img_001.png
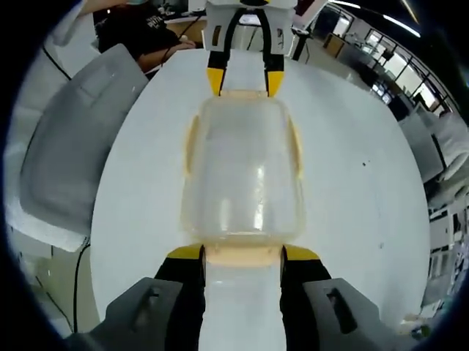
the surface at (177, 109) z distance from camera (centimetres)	29.0
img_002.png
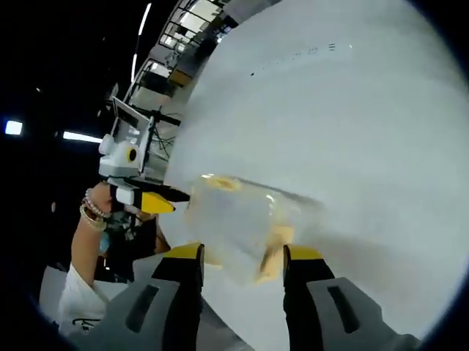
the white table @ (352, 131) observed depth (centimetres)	14.8
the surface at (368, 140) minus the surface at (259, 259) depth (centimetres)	-8.3
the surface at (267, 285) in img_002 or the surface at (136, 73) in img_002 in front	surface at (267, 285) in img_002
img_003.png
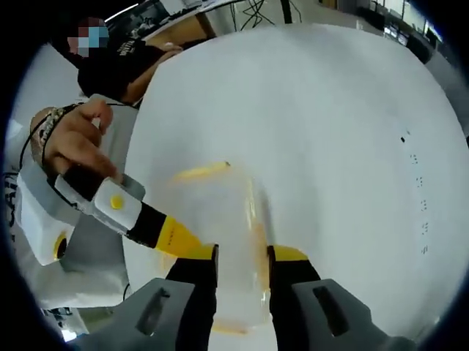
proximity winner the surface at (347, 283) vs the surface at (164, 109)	surface at (347, 283)
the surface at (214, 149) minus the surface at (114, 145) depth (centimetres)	-5.8
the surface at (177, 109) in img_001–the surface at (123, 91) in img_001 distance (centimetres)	17.9
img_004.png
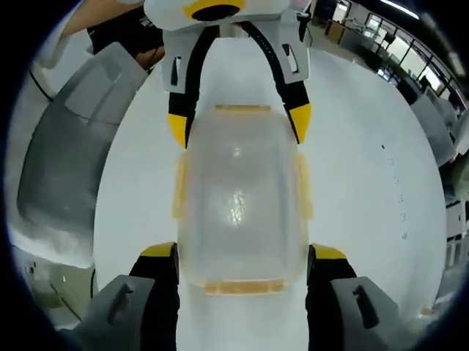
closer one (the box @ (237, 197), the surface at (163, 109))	box @ (237, 197)
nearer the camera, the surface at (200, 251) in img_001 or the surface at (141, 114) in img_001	surface at (200, 251) in img_001
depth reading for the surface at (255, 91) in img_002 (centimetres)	30.7
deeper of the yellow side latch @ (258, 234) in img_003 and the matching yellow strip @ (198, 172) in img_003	matching yellow strip
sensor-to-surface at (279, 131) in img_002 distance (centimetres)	23.6
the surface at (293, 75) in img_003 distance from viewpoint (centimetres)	23.9
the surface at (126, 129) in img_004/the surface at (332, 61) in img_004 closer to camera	surface at (126, 129) in img_004
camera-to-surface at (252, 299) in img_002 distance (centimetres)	20.0
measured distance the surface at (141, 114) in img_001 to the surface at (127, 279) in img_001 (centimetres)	33.0
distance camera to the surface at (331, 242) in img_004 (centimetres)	17.5
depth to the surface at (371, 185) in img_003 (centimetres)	16.1
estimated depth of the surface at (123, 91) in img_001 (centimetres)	26.1
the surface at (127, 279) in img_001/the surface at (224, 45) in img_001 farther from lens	surface at (127, 279) in img_001
